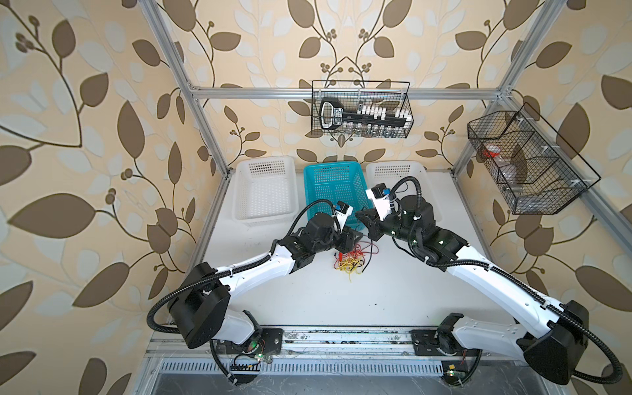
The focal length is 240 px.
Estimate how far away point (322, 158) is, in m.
1.198
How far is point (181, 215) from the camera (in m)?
0.922
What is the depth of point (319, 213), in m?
0.642
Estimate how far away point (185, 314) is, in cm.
44.0
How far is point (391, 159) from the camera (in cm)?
119.9
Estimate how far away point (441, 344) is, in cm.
67.3
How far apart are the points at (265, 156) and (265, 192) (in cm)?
18.1
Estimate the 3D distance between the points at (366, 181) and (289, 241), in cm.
53.1
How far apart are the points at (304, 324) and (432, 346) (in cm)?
40.1
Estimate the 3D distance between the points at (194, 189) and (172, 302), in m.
0.653
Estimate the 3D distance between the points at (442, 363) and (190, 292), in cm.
72.7
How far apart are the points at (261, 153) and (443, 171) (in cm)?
91.2
